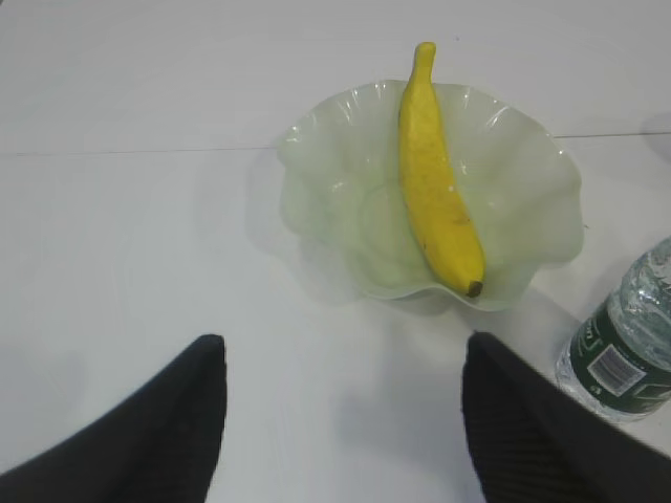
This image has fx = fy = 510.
| measured fingertip distance to the banana (metres) | 0.291 |
| axial distance tip to the pale green plate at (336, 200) (metres) | 0.294 |
| side shift to align with the pale green plate (metres; count left as positive) | 0.004 |
